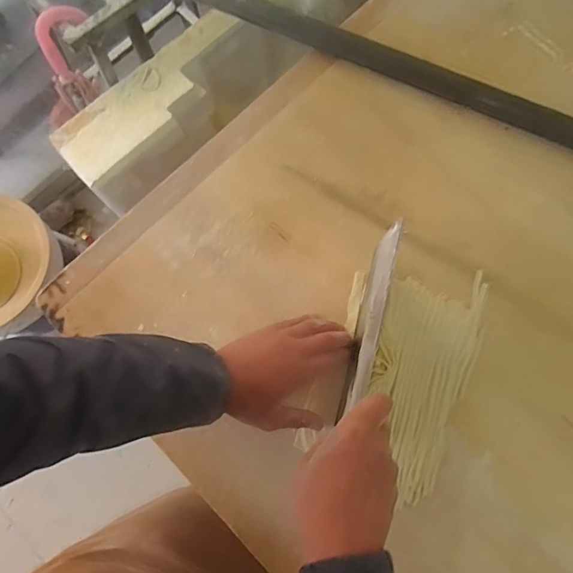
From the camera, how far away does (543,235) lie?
523 millimetres

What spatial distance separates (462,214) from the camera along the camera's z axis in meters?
0.533

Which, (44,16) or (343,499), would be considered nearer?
(343,499)

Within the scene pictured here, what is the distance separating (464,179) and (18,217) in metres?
0.895

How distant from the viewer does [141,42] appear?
0.897 metres

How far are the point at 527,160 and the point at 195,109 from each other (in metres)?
0.488

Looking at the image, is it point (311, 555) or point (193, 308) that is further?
point (193, 308)

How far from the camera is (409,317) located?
1.651 feet

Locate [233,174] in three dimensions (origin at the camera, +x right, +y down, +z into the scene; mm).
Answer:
(-64, -135, 546)

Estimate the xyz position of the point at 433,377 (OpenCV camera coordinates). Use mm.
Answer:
(159, 99, 491)

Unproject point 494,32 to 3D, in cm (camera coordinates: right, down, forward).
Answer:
(26.8, -32.8, 58.3)

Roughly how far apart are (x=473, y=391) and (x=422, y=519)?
0.144m

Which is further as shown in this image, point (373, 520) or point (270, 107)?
point (270, 107)

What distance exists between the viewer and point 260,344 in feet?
1.482

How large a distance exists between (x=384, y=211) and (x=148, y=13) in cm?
84.7

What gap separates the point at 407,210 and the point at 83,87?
571 millimetres

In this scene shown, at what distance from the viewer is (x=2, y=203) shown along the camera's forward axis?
97.4 centimetres

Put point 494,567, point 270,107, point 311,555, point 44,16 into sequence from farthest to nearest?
point 44,16, point 270,107, point 494,567, point 311,555

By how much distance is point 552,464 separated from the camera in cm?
48.5

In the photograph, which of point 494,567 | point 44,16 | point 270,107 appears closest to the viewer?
point 494,567

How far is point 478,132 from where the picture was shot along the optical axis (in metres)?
0.554

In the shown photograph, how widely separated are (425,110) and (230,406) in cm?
42.3

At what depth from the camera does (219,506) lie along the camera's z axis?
0.475 meters
